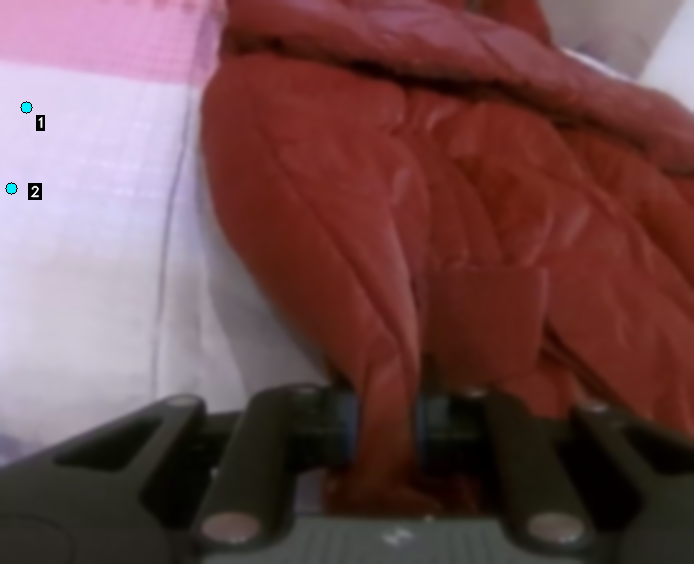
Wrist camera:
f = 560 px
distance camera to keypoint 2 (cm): 22.6
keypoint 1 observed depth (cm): 27.0
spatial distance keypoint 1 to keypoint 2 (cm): 7.5
